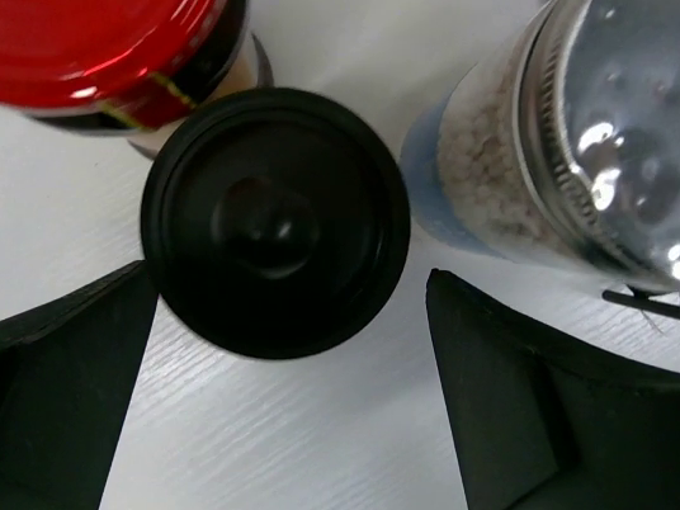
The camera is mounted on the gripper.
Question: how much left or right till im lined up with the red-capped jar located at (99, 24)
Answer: 1.2 in to the left.

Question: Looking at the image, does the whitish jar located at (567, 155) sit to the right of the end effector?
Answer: Yes.

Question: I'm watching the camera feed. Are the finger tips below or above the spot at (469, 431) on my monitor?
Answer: Above.

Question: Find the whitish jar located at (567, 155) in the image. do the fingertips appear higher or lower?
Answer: Lower.

